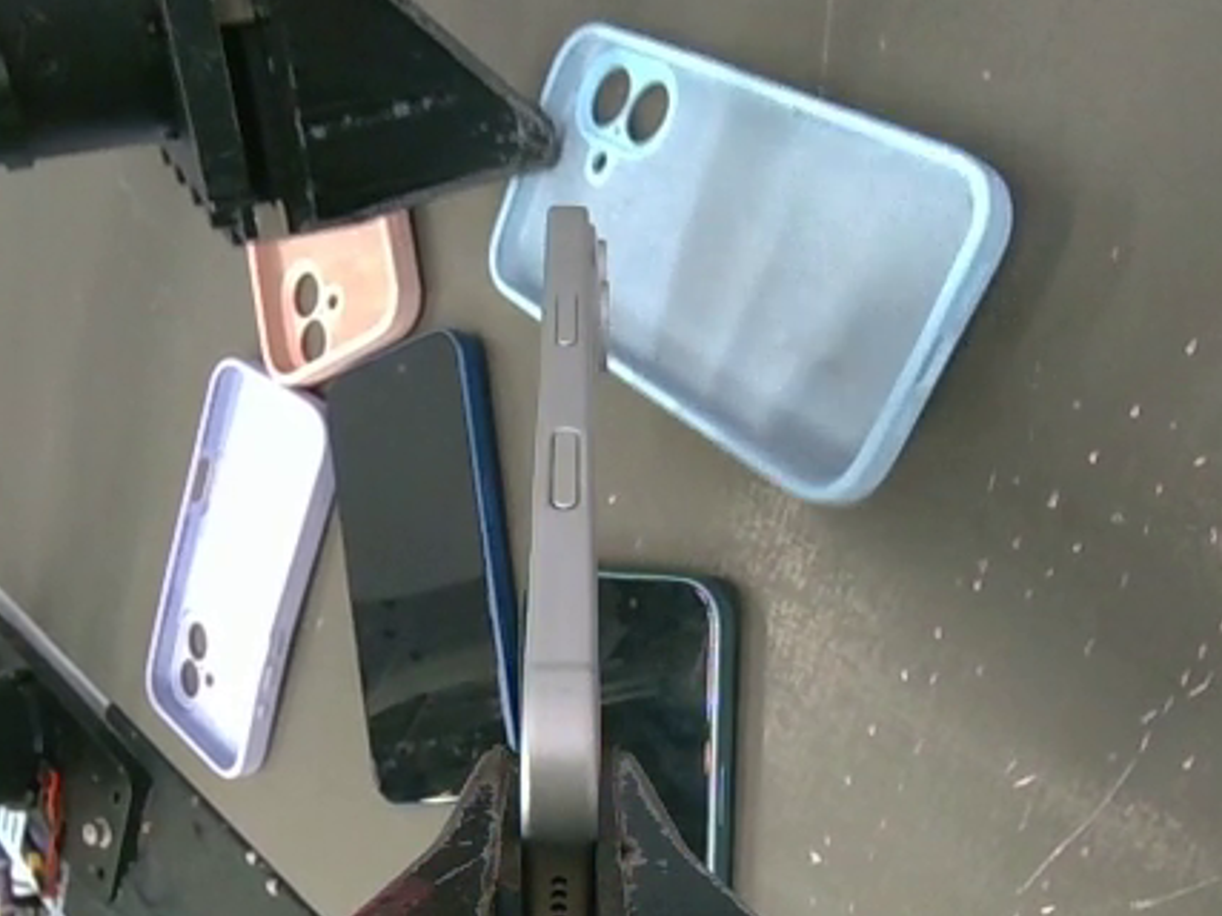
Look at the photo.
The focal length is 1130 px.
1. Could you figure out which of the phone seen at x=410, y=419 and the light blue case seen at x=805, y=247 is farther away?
the phone
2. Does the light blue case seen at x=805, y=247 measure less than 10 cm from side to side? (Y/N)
Y
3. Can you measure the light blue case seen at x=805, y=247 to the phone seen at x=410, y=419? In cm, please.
14.3 cm
